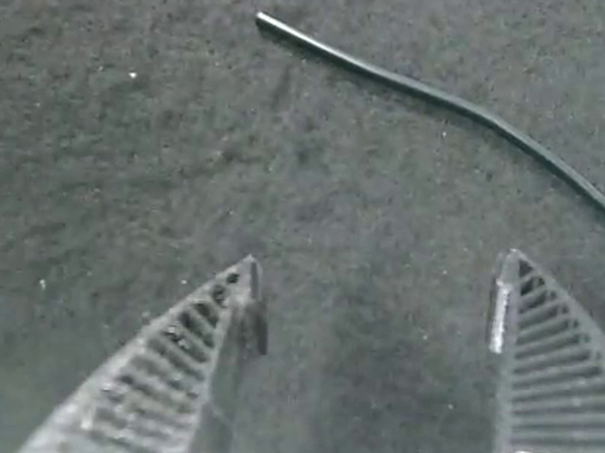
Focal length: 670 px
The spot at pixel x=219, y=76 has a depth from the camera of 0.174m.
Relative to the camera, the spot at pixel x=234, y=3 sits at a depth of 0.180m.
In camera coordinates, the spot at pixel x=416, y=384 has a depth of 0.151m.
The spot at pixel x=281, y=282 sits 0.158m from the camera.
In camera coordinates, the spot at pixel x=166, y=191 has a depth of 0.165m.
The depth of the spot at pixel x=194, y=172 is 0.166m.
From the lens, the spot at pixel x=457, y=90 is about 0.172m away.
From the spot at pixel x=234, y=3 to the spot at pixel x=194, y=172 it is 0.050m.
